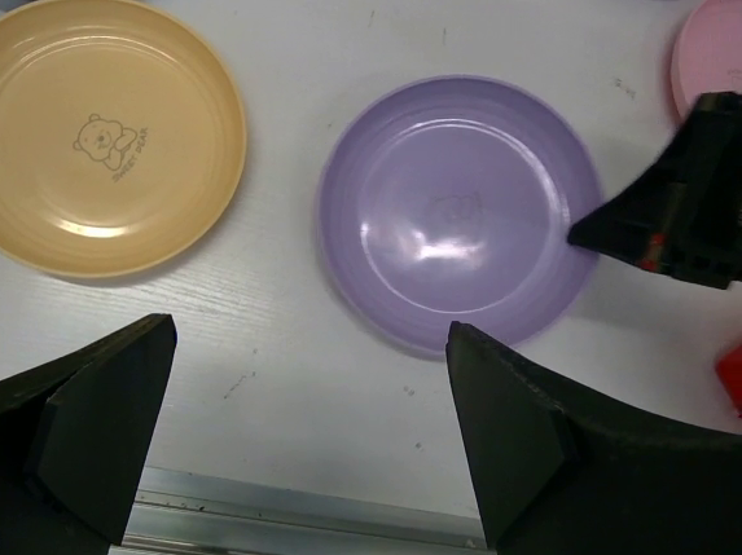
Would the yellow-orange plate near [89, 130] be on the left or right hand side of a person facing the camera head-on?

right

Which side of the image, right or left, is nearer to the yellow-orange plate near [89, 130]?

left

